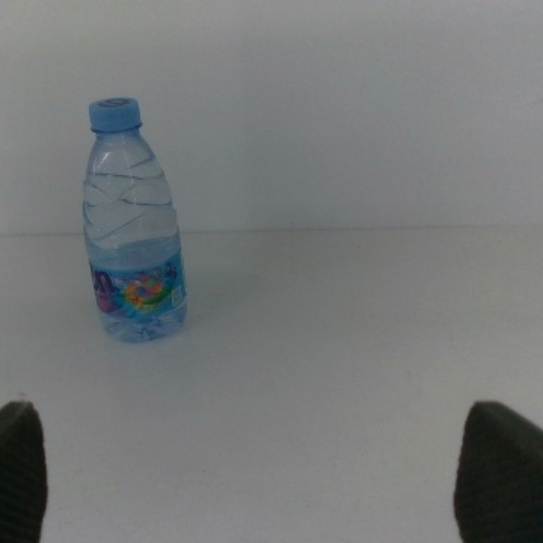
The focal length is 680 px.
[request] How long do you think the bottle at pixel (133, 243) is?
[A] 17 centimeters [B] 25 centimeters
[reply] A
